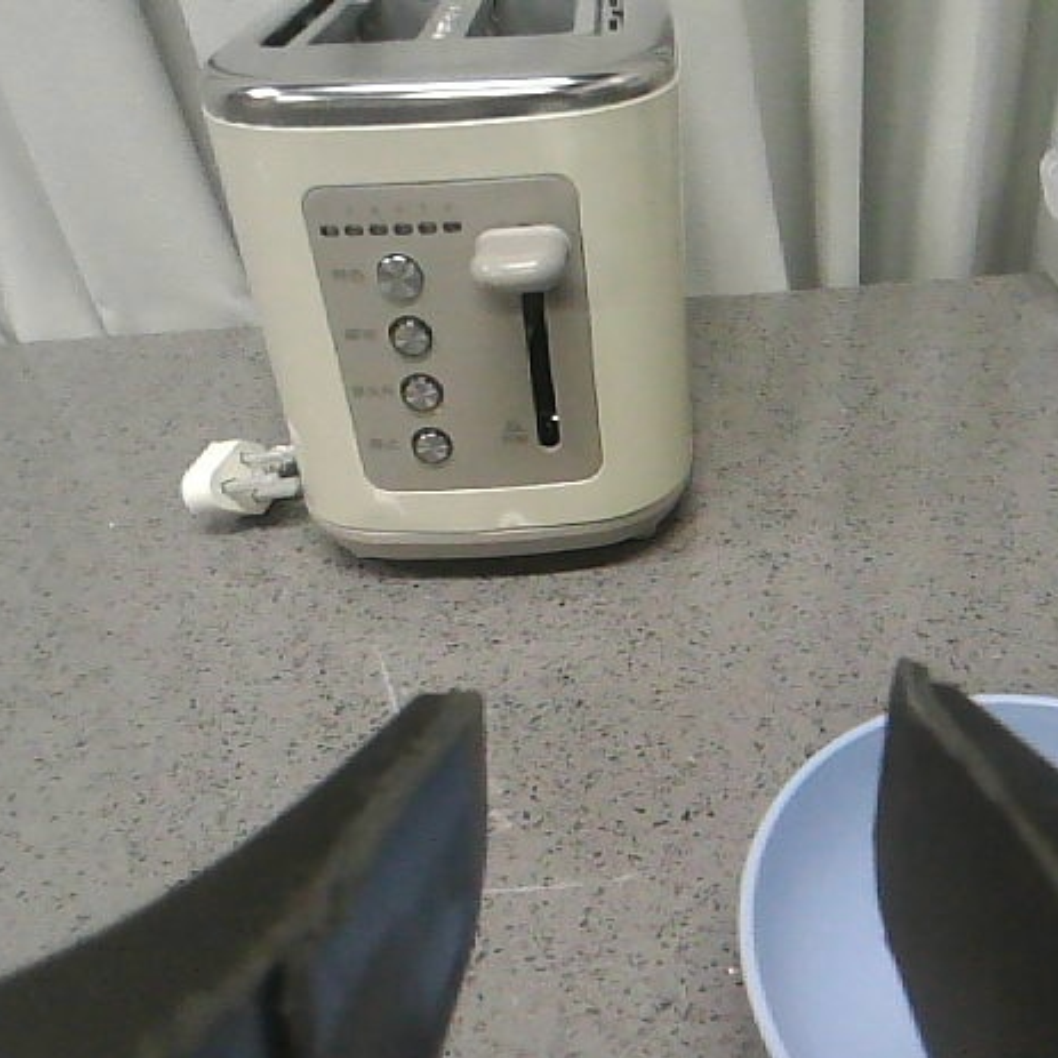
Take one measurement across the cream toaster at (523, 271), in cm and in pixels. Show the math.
Actual span ≈ 14.0 cm
Endpoints: (251, 284), (682, 265)
Span in the image = sqrt((682 - 251)^2 + (284 - 265)^2) = 431 px
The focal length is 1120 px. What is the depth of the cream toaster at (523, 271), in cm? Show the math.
Depth = focal length * actual span / span in the image = 1120 * 14.0 / 431 = 36.4 cm
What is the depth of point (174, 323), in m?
0.625
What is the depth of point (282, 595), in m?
0.423
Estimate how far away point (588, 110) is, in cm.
33.1
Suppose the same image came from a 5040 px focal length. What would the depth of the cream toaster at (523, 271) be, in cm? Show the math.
Depth = focal length * actual span / span in the image = 5040 * 14.0 / 431 = 163.7 cm
